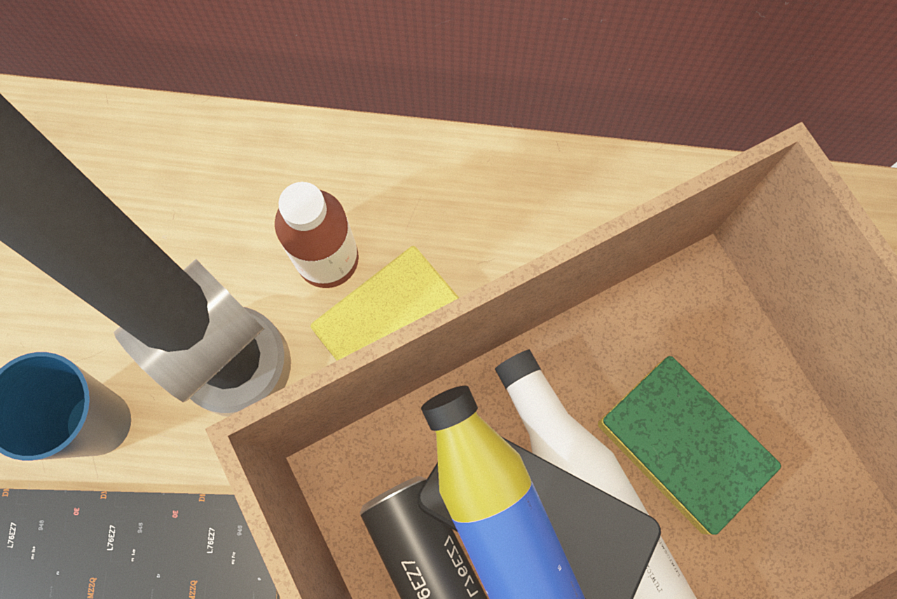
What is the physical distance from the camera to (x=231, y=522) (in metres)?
0.590

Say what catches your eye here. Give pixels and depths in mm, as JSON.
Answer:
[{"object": "bottle", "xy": [495, 505], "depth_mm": 447}, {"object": "cup", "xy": [57, 410], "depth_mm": 605}]

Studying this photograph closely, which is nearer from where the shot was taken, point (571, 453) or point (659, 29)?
point (571, 453)

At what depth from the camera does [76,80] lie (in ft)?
3.539

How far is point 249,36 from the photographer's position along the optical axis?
0.925m

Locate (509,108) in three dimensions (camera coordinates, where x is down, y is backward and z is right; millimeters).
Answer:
(-238, -1015, 76)

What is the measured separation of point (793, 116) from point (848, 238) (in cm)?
51.7

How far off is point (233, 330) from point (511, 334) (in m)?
0.215

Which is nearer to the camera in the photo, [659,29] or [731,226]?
[731,226]

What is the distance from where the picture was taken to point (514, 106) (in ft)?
3.316

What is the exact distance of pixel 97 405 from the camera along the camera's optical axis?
0.544 meters

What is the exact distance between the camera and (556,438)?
56.8cm

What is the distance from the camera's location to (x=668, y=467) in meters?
0.583

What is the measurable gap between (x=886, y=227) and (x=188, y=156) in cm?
57.8

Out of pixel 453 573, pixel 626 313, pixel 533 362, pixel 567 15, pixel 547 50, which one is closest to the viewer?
pixel 453 573

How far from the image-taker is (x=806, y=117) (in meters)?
0.954

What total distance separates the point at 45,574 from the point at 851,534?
0.584 m

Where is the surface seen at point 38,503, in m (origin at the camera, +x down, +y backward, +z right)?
(0.149, -0.594, -0.299)
